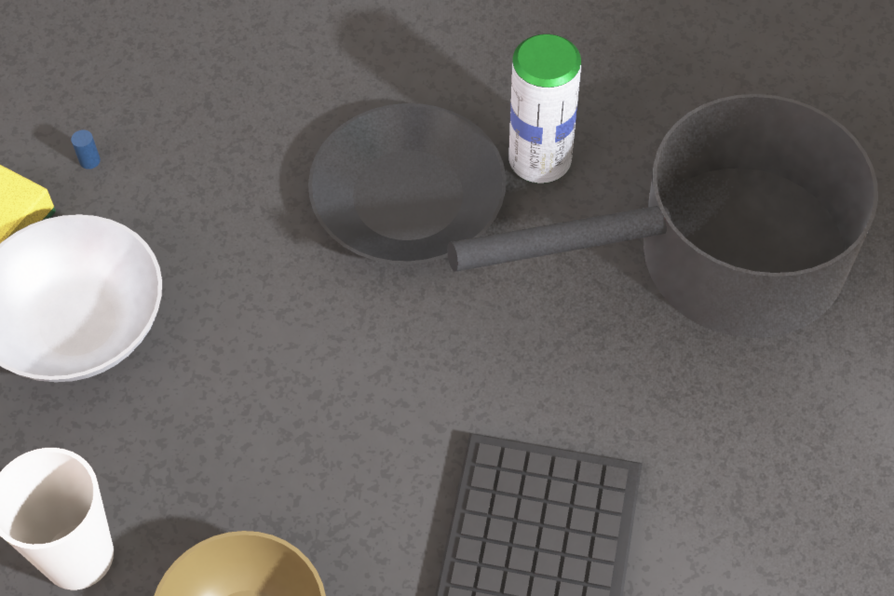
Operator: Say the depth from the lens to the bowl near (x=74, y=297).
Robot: 120 centimetres.
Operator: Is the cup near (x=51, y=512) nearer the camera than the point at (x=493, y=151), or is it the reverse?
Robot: The cup near (x=51, y=512).
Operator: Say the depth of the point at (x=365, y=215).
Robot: 124 centimetres.
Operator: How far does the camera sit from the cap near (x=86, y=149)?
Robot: 125 centimetres.
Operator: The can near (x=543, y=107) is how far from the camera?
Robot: 117 centimetres.
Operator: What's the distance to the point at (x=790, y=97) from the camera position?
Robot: 130 centimetres.
